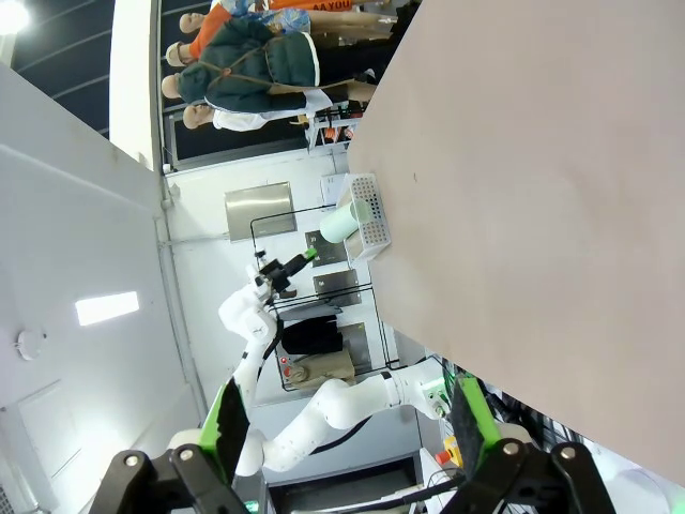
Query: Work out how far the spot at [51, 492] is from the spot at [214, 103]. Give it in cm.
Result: 223.9 centimetres.
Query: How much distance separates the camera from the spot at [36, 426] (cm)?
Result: 142.0 centimetres.
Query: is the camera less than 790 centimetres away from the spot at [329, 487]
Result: Yes.
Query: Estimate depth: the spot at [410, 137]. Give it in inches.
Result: 27.1 inches.
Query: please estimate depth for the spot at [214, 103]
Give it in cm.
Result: 189.1 centimetres.
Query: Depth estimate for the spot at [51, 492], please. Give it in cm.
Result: 132.2 centimetres.
